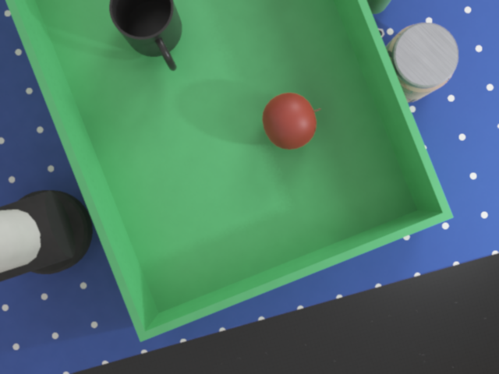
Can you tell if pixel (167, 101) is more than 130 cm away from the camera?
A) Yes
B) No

B

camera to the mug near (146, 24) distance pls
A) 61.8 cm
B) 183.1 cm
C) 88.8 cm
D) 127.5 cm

C

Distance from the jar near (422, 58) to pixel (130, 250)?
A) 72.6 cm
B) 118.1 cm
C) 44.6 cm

C

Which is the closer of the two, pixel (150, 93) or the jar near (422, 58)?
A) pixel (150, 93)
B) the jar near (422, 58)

B

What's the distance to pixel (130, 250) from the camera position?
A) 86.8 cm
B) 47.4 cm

A

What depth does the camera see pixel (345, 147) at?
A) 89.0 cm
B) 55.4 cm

A

